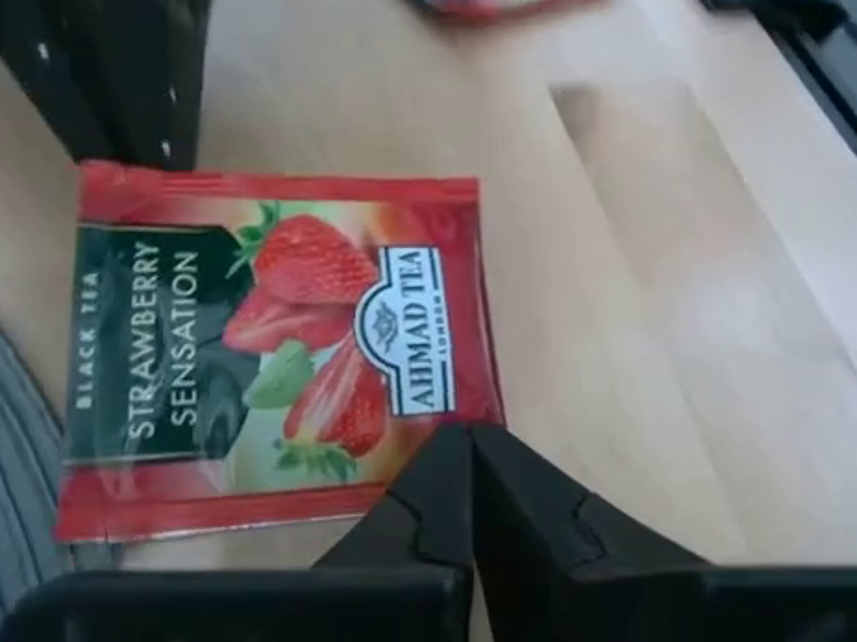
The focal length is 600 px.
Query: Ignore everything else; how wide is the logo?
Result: 17 millimetres
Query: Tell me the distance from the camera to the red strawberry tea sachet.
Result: 104 millimetres
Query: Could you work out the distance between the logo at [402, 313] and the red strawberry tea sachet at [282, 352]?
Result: 23 millimetres
